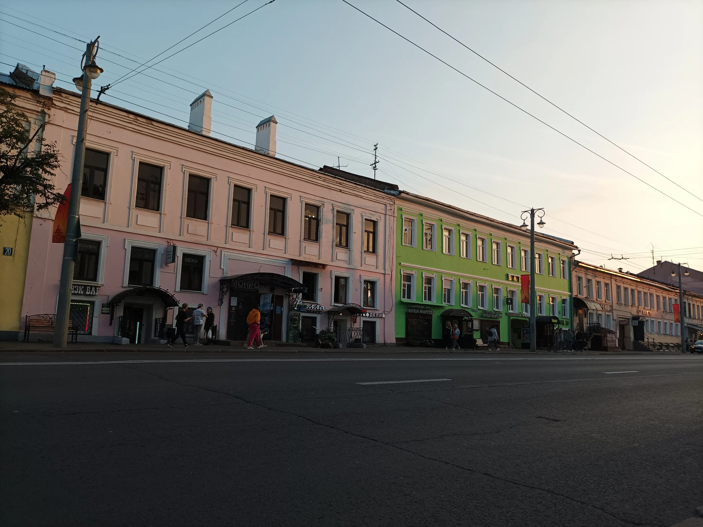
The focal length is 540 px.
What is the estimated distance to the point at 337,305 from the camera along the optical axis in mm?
30078

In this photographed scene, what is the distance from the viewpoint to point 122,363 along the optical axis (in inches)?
456

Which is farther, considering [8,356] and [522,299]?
[522,299]

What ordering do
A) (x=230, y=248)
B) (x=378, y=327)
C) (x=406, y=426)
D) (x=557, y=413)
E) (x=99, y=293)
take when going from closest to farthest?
(x=406, y=426), (x=557, y=413), (x=99, y=293), (x=230, y=248), (x=378, y=327)

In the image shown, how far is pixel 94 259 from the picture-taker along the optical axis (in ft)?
71.3

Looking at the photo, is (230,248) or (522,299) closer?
(230,248)

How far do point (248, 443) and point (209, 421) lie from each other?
3.28 feet

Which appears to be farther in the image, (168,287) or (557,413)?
(168,287)

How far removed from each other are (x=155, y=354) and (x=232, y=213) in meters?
11.7

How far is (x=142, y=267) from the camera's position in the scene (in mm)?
22999

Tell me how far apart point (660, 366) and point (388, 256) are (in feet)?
55.8

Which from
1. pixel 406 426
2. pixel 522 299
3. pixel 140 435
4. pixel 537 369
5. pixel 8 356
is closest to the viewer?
pixel 140 435

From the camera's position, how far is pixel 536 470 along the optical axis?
520cm

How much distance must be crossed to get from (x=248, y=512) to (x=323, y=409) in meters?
3.62

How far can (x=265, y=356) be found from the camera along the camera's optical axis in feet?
55.3

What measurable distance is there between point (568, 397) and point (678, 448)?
11.3ft

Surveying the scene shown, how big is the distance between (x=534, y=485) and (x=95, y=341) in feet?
65.6

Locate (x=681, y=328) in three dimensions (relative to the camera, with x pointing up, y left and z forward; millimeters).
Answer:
(-6324, -32053, 52847)

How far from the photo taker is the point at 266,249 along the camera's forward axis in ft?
89.8

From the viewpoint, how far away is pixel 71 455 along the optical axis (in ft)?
15.7

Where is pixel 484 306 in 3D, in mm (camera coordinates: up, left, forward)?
(-3262, -10032, 41001)

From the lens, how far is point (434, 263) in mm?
36844

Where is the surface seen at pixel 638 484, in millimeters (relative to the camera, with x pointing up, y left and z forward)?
(-1993, -2591, 4914)
